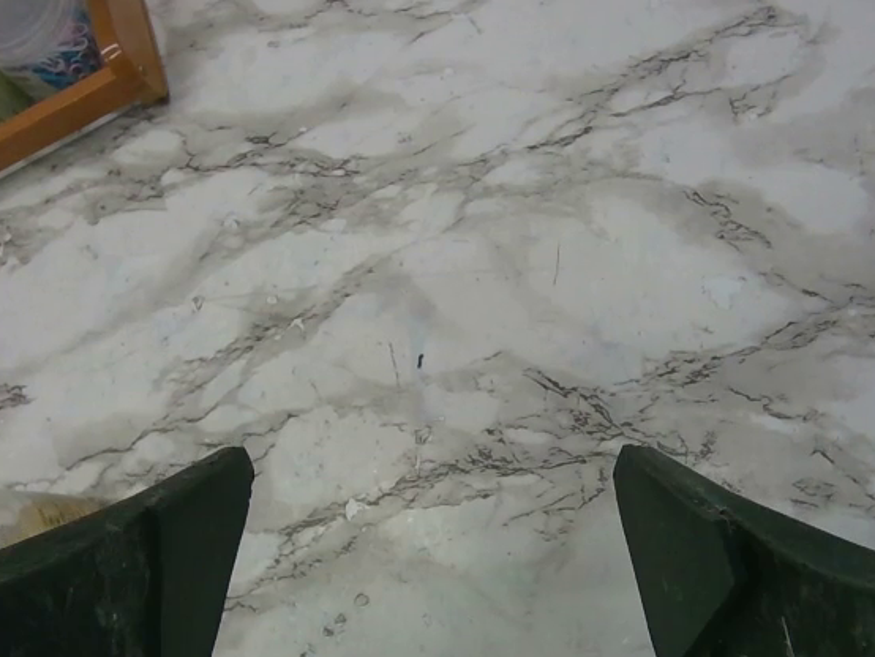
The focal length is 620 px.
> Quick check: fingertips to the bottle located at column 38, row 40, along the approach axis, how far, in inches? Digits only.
10.1
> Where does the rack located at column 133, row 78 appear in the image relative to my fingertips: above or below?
above
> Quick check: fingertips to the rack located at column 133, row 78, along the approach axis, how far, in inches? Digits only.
9.6
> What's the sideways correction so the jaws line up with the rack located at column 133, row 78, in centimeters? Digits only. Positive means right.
-15.8
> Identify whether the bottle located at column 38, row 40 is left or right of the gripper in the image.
left
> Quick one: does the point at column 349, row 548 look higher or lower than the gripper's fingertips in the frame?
lower
